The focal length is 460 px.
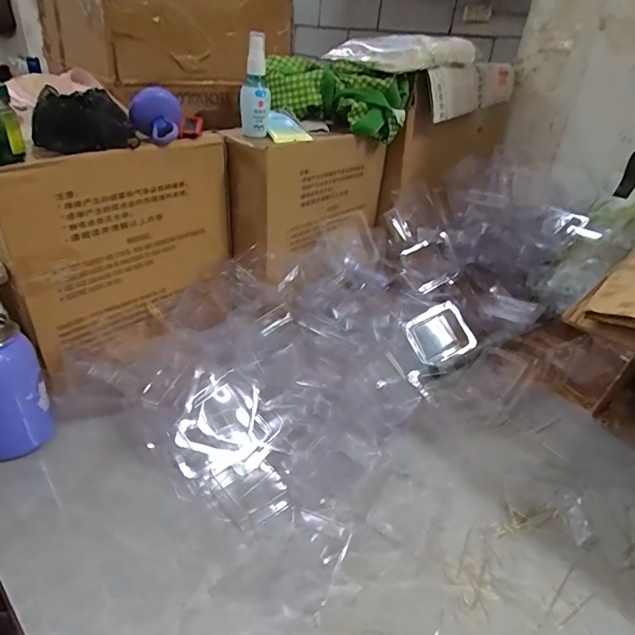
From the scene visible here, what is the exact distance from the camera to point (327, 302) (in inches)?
25.56

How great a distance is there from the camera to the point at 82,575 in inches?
14.78

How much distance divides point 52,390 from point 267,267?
1.005 feet

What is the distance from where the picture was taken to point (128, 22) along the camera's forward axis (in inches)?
26.62

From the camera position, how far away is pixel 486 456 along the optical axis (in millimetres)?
520

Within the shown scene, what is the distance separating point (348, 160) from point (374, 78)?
0.392 feet

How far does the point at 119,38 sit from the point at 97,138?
0.325 metres

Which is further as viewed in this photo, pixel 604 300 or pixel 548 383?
pixel 548 383

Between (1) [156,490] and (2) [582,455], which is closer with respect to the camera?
(1) [156,490]

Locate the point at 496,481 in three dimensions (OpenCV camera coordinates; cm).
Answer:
(19.2, 17.5, 48.8)

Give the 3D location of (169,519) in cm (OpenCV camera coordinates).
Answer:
(-13.7, 18.8, 42.3)

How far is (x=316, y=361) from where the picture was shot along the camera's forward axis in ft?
1.848

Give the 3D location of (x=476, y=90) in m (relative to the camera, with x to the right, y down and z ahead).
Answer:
(0.277, -0.394, 0.792)

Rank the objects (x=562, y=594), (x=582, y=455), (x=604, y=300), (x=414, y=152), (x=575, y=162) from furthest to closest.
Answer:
(x=575, y=162)
(x=414, y=152)
(x=582, y=455)
(x=604, y=300)
(x=562, y=594)

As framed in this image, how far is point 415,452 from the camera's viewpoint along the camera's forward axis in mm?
508

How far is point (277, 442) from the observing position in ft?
1.595

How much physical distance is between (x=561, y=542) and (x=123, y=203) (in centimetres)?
57.9

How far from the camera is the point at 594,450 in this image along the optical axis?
540mm

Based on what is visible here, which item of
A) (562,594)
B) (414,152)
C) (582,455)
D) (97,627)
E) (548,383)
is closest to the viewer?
(97,627)

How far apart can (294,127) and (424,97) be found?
0.752 ft

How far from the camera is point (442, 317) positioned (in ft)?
2.143

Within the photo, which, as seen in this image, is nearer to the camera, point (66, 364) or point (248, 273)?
point (66, 364)

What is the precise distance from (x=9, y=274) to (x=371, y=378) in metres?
0.418
